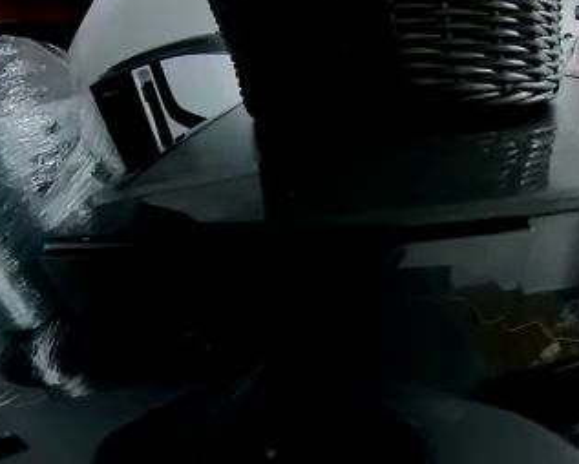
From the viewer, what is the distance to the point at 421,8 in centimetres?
12.5

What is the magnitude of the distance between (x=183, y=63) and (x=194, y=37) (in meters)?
0.119

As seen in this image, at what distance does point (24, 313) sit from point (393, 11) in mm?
549

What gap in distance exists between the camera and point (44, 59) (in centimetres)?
34.3

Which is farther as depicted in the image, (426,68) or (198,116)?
(198,116)

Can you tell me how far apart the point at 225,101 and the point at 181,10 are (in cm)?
71.3

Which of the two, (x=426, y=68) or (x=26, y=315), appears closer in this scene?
(x=426, y=68)

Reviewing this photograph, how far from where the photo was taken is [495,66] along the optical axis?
0.440 ft

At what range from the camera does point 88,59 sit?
1236 mm

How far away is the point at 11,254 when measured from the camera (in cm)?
28.4

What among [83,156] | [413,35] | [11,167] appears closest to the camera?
[413,35]

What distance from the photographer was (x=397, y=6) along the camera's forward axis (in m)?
0.128

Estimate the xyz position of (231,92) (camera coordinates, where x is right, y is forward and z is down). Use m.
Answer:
(-0.208, 0.921, -0.509)

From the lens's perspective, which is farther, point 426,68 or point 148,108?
point 148,108

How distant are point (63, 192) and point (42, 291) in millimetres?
166

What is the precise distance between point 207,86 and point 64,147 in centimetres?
62.8

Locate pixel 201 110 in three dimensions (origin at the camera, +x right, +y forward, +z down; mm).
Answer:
(-311, 908, -437)

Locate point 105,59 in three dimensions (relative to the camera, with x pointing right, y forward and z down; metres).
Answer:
(-1.056, 1.236, -1.004)

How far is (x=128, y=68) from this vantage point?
801mm

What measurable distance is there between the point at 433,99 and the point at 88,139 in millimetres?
576

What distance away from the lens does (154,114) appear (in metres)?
0.882

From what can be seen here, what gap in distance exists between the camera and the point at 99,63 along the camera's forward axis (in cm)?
125.2

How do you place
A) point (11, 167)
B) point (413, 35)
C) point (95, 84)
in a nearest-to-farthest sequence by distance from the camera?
point (413, 35) → point (11, 167) → point (95, 84)
